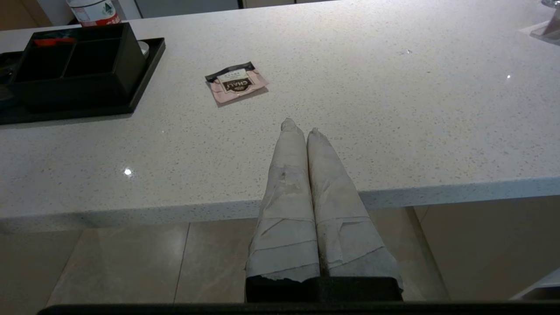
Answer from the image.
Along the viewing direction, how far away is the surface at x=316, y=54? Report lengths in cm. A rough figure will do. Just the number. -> 54
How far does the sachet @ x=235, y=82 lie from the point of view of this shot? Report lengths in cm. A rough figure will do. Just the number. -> 49
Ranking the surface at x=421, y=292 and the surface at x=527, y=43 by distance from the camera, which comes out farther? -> surface at x=421, y=292
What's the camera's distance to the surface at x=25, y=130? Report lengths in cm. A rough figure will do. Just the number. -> 45
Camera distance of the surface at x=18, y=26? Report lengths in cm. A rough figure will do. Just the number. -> 235
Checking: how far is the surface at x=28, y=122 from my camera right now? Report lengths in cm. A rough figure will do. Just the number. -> 46
